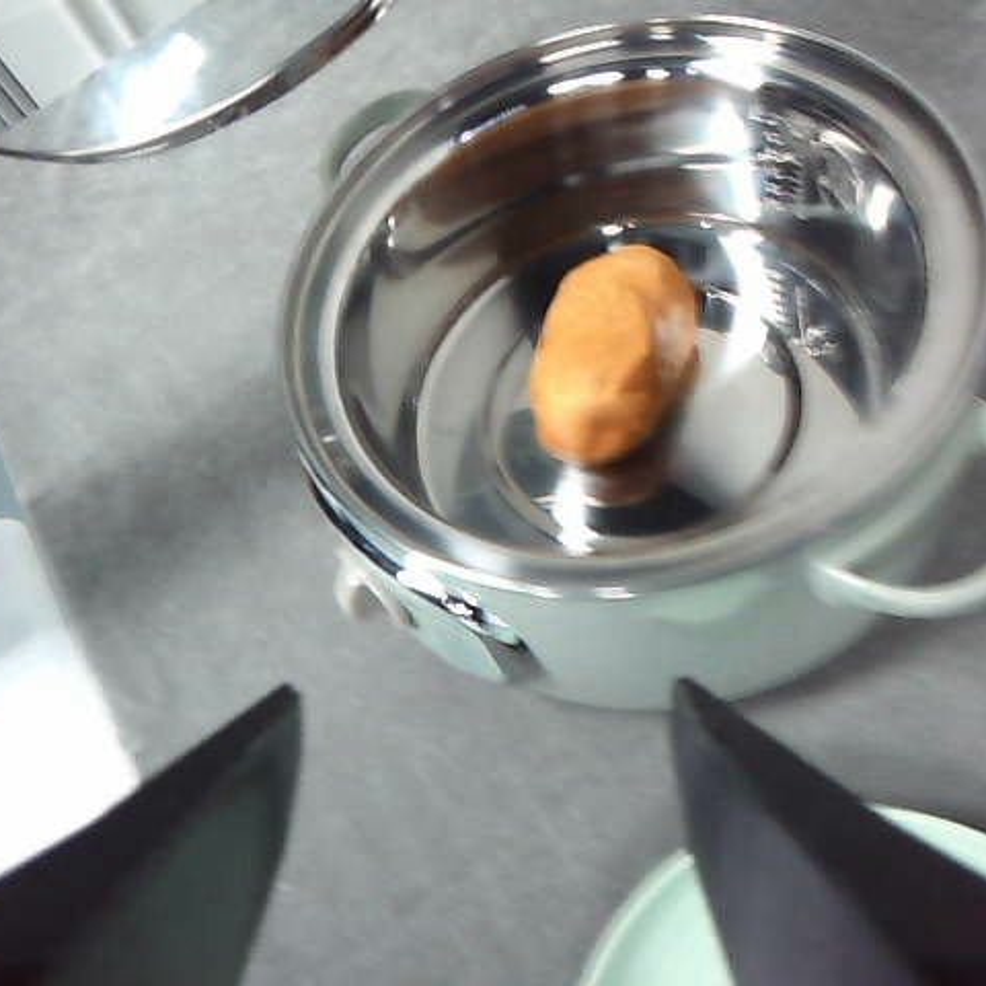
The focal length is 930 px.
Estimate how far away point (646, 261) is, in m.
0.35
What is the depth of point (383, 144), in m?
0.37
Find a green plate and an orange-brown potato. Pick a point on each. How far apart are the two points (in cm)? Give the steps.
Green plate: at (658, 943), depth ≈ 32.6 cm
Orange-brown potato: at (617, 348), depth ≈ 33.6 cm
Gap in the image plane ≈ 21.0 cm
Depth gap = 33.6 − 32.6 = 1.0 cm
Straight-line distance = √(gap in the image plane² + depth gap²) = √(21.0² + 1.0²) = 21.0 cm
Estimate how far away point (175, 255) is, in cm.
57.8
